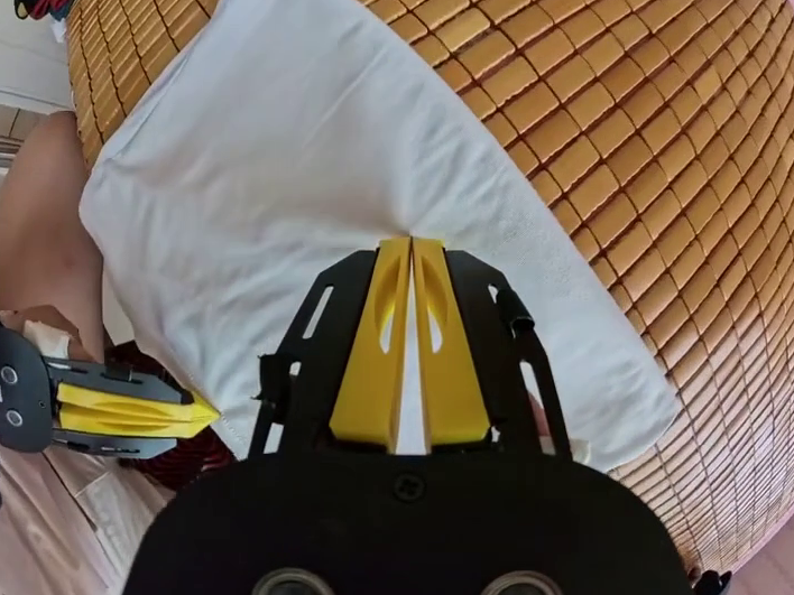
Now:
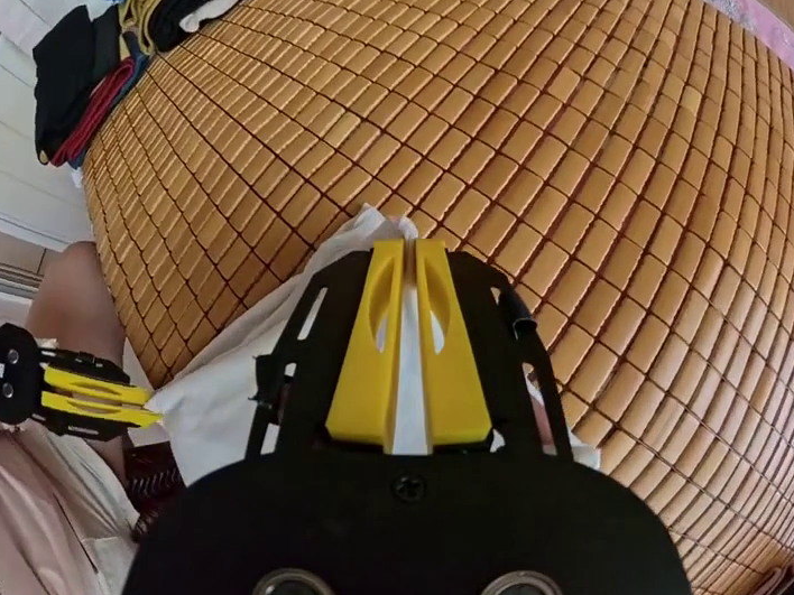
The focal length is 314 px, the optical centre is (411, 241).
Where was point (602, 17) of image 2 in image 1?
[748, 25]
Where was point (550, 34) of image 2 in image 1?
[704, 17]
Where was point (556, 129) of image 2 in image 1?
[694, 129]
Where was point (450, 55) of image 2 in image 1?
out of view
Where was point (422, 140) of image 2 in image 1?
[565, 81]
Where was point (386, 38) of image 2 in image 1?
out of view
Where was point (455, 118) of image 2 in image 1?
[605, 69]
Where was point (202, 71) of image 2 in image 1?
out of view
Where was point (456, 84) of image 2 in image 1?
[610, 27]
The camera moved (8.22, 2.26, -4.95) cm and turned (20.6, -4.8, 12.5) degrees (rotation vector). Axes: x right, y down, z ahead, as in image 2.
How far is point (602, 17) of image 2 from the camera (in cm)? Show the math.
Same point in image 1: (748, 25)
Lens distortion: too large to triangulate
Estimated depth ≈ 23.0 cm
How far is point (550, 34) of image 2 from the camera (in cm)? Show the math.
Same point in image 1: (704, 17)
Lens distortion: too large to triangulate
Estimated depth ≈ 23.5 cm
